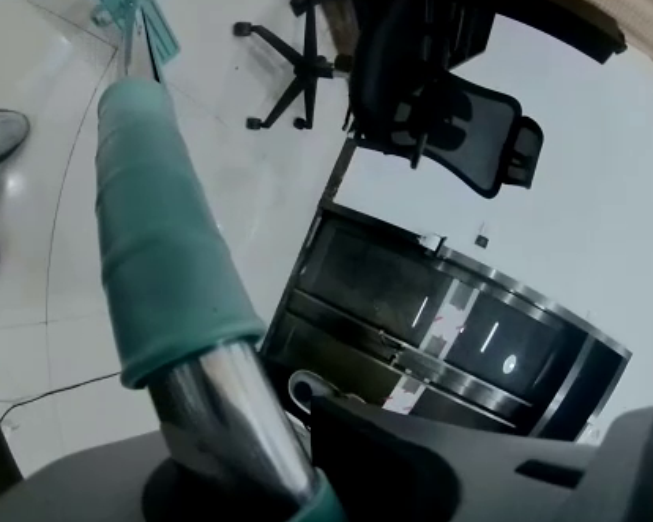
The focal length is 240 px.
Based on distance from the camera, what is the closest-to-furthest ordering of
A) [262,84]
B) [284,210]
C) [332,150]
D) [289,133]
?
[262,84]
[289,133]
[284,210]
[332,150]

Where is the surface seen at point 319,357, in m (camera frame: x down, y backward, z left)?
(0.837, -1.970, 0.052)

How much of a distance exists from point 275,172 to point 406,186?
1022 mm

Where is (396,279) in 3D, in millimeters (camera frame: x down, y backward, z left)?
(145, -1863, -556)

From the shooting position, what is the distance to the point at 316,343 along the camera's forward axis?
1.983 metres

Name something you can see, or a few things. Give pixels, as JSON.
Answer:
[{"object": "teal sleeve", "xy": [164, 243]}]

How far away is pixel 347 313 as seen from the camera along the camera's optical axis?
1934 mm

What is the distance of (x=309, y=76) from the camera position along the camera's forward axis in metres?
0.833

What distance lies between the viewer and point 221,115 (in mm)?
726

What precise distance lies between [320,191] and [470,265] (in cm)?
123.8

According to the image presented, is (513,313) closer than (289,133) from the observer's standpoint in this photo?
No

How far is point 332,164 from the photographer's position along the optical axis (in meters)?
1.836

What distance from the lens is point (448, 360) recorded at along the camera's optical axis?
1726 mm

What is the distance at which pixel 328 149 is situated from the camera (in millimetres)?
1661

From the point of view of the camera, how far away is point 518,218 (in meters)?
1.535

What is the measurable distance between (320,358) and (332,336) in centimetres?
23.0

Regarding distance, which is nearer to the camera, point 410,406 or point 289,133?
point 289,133

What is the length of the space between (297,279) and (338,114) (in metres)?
1.334
